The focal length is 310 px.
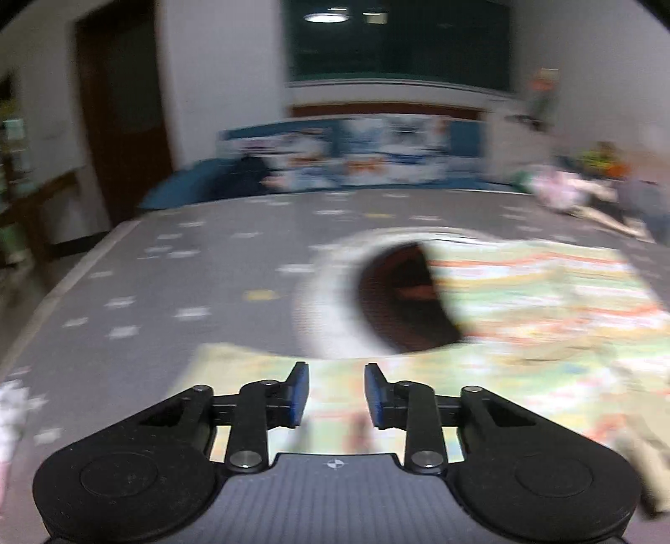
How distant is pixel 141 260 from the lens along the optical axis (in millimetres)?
422

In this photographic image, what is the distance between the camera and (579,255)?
0.36m

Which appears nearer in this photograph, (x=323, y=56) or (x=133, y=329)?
(x=133, y=329)

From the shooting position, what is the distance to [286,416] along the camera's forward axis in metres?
0.10

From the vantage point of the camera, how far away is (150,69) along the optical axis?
154.4 centimetres

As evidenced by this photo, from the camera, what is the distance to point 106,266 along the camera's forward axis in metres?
0.42

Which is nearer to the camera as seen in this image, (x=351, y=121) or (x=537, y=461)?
(x=537, y=461)

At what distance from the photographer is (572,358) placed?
214 mm

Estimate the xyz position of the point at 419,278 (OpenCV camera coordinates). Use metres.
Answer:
(0.093, -0.018, 0.344)

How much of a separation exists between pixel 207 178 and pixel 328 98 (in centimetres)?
135.9

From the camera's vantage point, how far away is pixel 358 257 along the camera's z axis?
1.263 feet

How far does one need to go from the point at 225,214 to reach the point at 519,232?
0.51m

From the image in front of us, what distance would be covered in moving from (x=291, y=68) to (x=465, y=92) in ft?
4.77

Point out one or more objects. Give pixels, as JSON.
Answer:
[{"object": "dark ring", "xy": [402, 293]}]

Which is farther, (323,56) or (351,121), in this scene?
(323,56)

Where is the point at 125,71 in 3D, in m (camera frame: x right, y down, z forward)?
(-1.625, -1.711, 1.492)

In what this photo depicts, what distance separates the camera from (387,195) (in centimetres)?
56.1

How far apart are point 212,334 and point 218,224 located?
28.3cm
